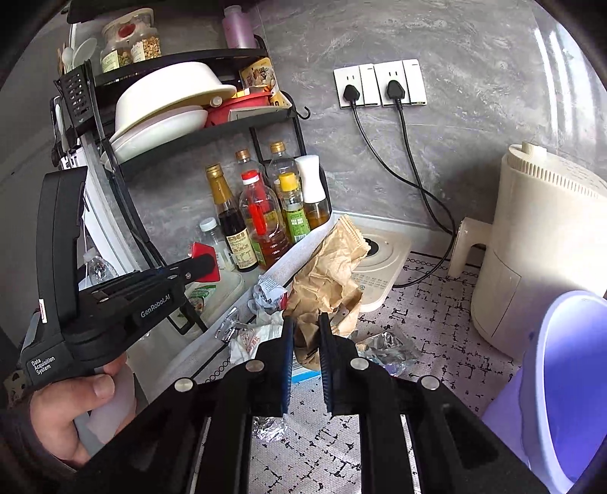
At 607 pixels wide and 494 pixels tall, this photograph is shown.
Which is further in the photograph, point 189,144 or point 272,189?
point 272,189

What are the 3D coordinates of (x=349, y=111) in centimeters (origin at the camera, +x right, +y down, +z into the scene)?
(9.4, -30.6, 40.1)

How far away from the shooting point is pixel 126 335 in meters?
0.090

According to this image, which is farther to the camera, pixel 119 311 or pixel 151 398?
pixel 151 398

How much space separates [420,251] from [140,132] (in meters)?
0.553

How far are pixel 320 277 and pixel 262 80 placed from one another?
522 mm

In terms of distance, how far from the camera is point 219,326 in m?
0.376

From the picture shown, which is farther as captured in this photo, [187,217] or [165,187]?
[187,217]

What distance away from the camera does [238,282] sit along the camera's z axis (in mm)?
484

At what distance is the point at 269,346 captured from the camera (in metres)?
0.091

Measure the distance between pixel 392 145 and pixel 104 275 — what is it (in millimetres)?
612

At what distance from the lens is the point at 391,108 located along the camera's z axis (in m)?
0.346

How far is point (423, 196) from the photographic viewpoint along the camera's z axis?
15.86 inches

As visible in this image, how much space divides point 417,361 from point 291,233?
37.2cm

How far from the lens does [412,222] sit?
1.526 feet

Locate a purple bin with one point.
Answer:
(565, 384)

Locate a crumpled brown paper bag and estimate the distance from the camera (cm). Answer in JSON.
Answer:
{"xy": [326, 266], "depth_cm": 14.8}

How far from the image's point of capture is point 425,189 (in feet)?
1.325

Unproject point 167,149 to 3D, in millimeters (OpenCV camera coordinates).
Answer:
(-199, -163, 272)
